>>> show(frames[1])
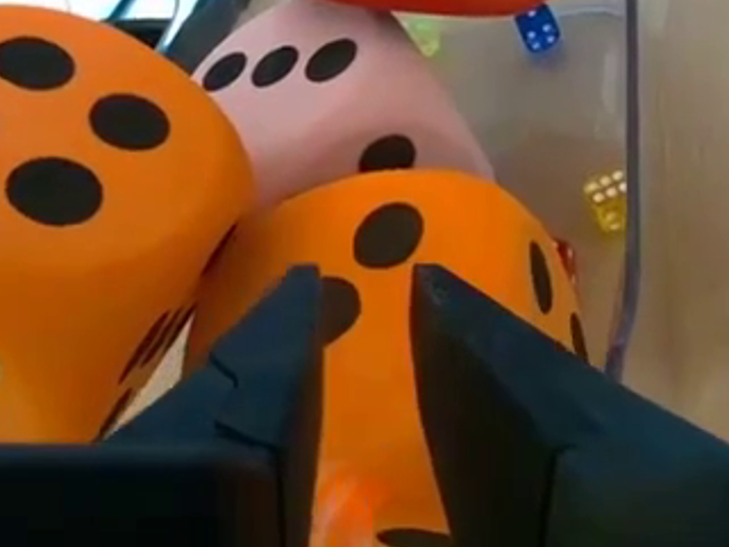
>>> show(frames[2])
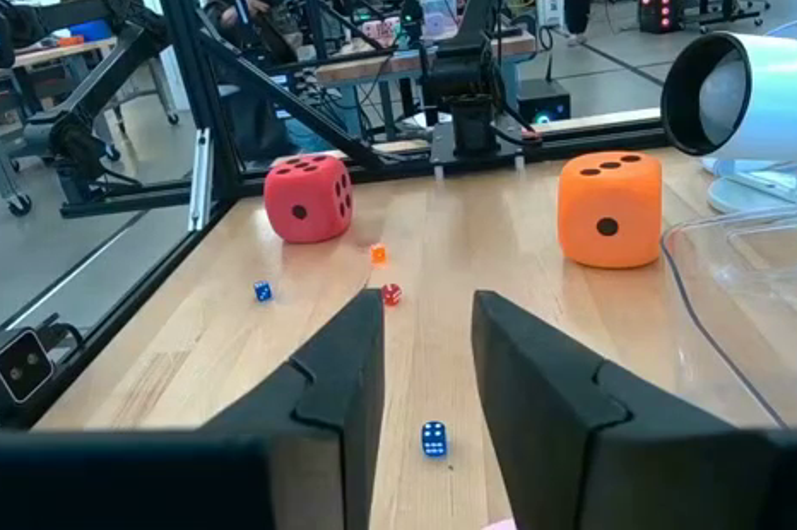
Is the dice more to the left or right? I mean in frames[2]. right
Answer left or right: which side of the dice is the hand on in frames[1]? right
